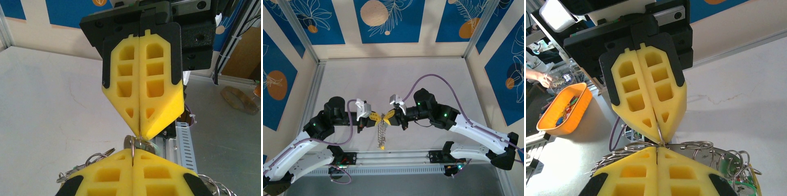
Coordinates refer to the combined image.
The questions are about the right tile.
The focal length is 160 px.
Width-wise, the orange bin seen at 565,107 comes in at 23.8 cm.
